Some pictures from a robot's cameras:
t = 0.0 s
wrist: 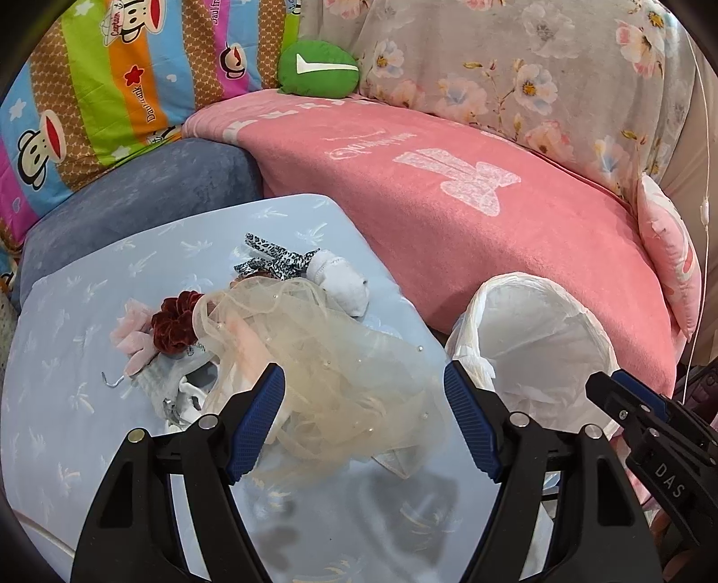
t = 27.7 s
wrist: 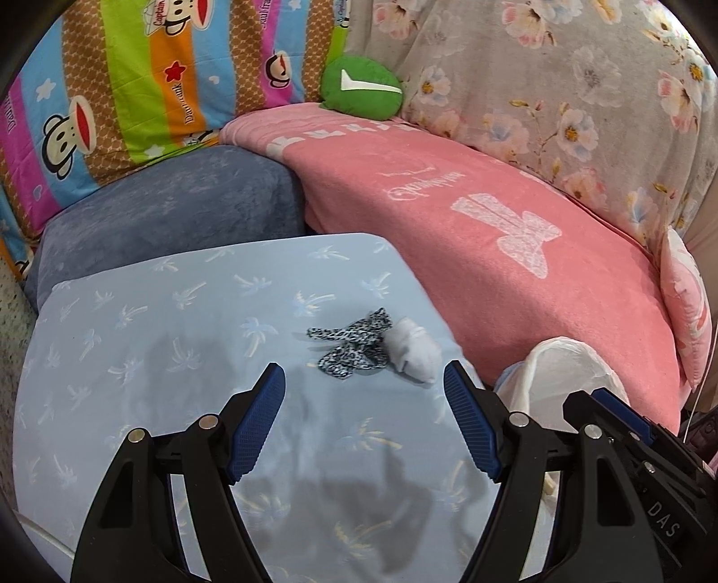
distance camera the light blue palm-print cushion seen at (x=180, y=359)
245 mm.

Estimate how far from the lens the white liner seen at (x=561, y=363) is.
349 mm.

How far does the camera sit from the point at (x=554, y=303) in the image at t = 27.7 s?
351 mm.

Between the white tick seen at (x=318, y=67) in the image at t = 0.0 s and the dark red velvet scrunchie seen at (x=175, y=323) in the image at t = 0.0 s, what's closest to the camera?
The dark red velvet scrunchie.

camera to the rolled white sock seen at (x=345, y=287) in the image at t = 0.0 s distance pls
251 mm.

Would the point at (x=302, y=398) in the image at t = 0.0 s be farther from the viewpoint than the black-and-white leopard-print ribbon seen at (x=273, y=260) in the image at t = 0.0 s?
Nope.

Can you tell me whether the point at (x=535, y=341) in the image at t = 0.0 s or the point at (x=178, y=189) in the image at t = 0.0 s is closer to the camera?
The point at (x=535, y=341) in the image at t = 0.0 s.

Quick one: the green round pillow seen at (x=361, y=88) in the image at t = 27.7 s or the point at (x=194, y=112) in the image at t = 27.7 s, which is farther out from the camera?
The green round pillow seen at (x=361, y=88) in the image at t = 27.7 s.

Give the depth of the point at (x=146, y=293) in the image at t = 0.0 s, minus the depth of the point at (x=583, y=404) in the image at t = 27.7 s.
159 mm.

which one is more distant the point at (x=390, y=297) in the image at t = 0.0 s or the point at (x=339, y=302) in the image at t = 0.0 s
The point at (x=390, y=297) in the image at t = 0.0 s.

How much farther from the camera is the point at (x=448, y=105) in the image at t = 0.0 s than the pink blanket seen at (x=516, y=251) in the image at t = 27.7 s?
416 mm.

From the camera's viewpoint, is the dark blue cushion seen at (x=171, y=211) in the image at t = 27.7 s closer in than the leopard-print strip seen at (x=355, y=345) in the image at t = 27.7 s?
Nope.

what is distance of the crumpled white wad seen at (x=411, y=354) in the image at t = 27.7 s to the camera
250 mm.

